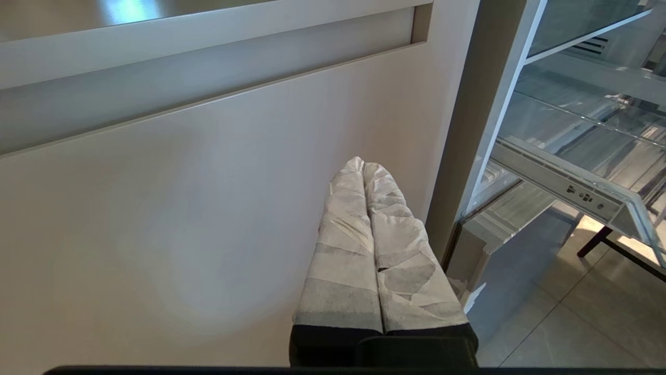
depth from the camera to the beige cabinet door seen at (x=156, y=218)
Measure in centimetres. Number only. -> 23.2
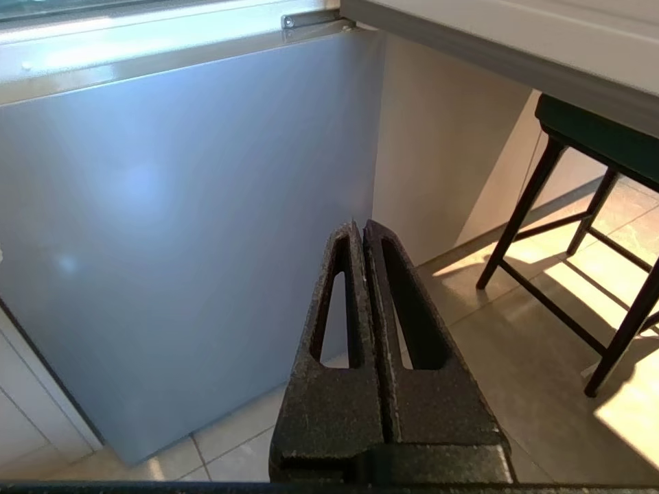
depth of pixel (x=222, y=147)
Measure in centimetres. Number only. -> 61.3
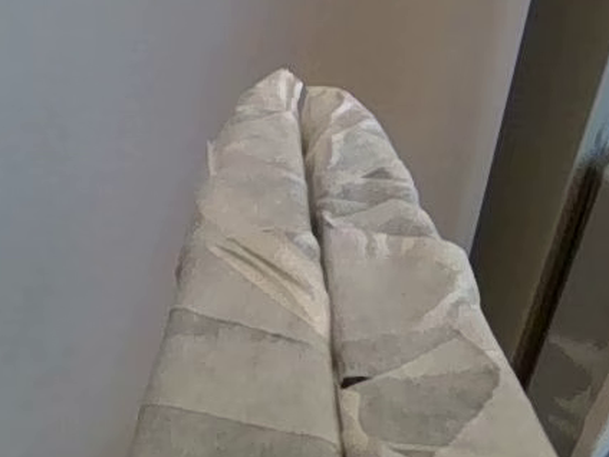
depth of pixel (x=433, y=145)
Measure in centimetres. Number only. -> 42.7
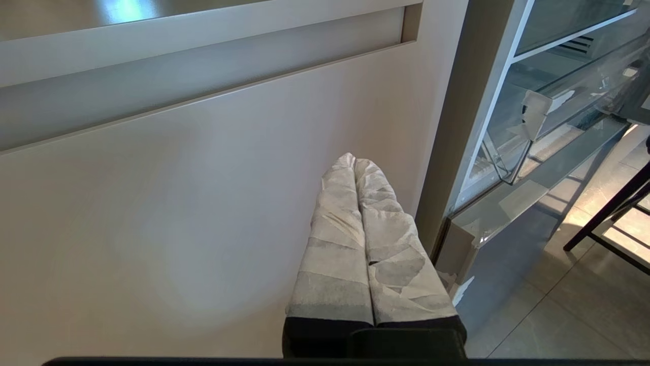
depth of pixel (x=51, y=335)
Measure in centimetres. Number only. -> 23.6
